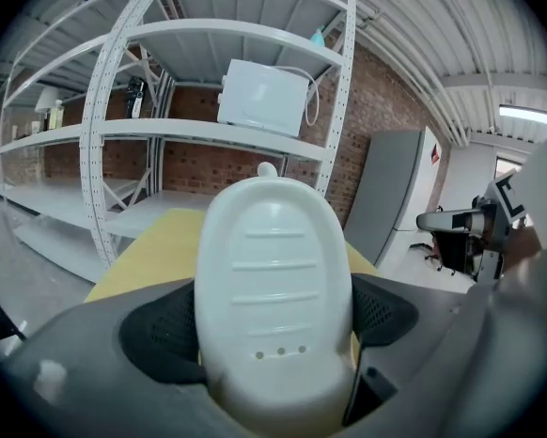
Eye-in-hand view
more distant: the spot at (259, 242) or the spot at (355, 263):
The spot at (355, 263).
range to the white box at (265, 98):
37.8 centimeters.
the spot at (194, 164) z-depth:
94.2 centimeters.
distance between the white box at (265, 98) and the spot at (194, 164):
80.6 centimeters.
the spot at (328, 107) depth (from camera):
96.5 centimeters.
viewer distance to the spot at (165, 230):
32.0 centimeters.
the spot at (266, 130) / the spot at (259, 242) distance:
48.0 centimeters.
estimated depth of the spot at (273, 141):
42.5 centimeters.
